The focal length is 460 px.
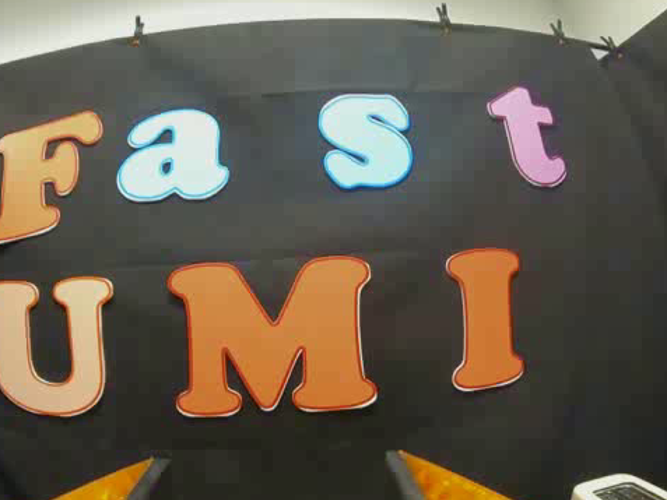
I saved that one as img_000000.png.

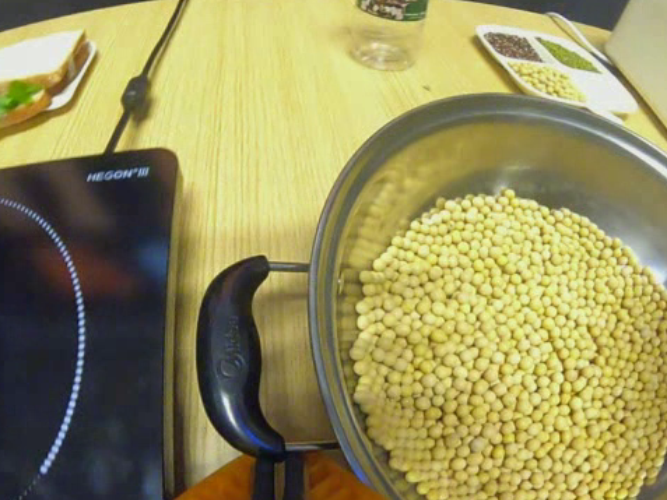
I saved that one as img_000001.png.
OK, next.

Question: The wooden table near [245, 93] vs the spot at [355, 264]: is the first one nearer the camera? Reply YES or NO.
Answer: NO

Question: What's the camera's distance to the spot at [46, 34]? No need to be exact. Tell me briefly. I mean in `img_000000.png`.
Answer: 59 inches.

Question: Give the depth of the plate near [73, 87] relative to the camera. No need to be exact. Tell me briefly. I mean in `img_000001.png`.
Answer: I'd say 12 inches.

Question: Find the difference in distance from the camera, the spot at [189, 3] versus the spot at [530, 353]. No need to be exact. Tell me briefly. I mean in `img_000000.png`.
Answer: The spot at [189, 3] sits 36 inches further back.

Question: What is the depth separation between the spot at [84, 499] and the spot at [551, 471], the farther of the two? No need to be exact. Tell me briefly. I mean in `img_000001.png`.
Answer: About 2 inches further away.

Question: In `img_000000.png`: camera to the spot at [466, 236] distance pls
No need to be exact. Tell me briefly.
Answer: It's 32 inches away.

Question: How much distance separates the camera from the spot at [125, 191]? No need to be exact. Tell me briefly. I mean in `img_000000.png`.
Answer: Somewhere near 31 inches.

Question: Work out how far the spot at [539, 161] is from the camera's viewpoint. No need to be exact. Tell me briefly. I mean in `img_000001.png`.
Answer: 9 inches or so.

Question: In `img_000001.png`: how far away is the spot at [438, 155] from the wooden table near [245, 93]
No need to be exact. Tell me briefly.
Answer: Roughly 7 inches in a straight line.

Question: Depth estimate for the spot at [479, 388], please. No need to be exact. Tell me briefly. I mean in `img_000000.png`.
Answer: Depth: 29 inches.

